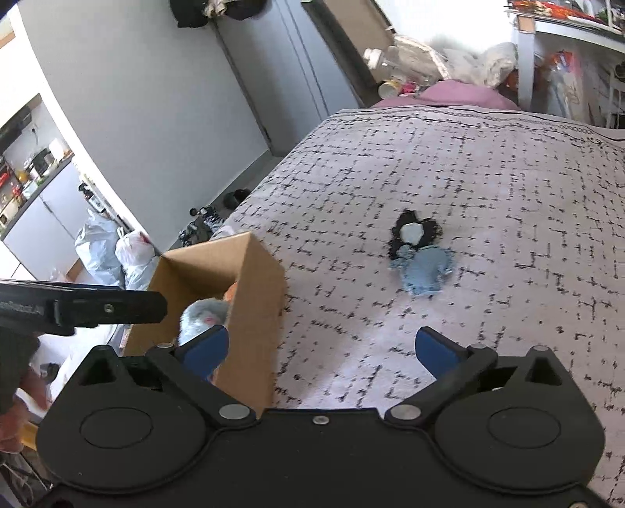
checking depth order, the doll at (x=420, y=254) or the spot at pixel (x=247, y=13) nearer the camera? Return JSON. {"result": "doll at (x=420, y=254)"}
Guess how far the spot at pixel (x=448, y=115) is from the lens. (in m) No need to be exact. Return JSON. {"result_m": 0.52}
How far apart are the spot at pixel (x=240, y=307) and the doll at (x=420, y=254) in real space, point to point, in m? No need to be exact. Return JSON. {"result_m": 0.20}
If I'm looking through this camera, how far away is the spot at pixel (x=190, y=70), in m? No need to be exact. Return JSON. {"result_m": 1.17}
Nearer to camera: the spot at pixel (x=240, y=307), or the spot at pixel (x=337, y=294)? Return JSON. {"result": "spot at pixel (x=240, y=307)"}
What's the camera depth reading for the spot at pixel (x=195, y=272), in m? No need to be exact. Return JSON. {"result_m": 0.38}
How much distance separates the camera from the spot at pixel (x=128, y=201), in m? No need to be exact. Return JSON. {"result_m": 1.12}
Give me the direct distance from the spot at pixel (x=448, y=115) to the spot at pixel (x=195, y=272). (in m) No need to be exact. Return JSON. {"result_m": 0.57}
